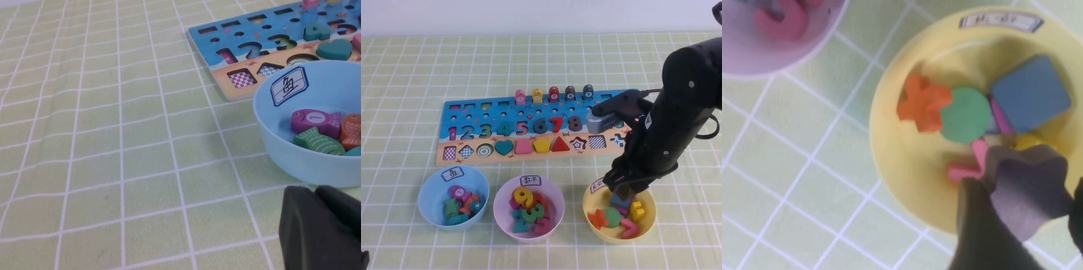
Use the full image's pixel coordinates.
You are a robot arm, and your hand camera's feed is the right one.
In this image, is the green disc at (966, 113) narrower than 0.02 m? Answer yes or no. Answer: no
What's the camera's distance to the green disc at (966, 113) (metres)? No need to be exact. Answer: Its depth is about 0.21 m.
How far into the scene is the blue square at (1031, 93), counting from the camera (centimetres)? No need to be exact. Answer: 19 cm from the camera.
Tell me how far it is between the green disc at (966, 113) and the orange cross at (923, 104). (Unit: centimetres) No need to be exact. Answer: Looks like 3 cm.
